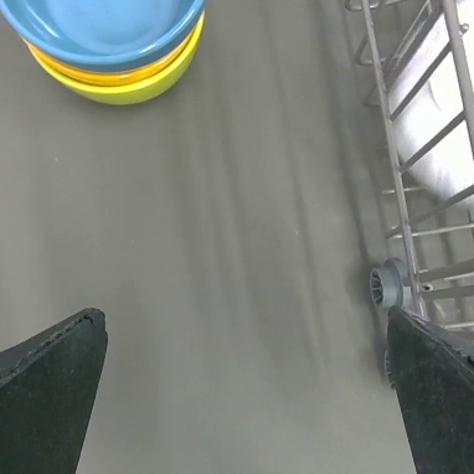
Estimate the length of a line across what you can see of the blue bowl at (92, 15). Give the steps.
Physical size ≈ 9.8 cm
Edges: (4, 15), (199, 15)
Size in the image = 199 - 4 = 195 px
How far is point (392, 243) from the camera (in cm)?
33.0
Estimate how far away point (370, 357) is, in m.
0.318
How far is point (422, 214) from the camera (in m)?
0.333
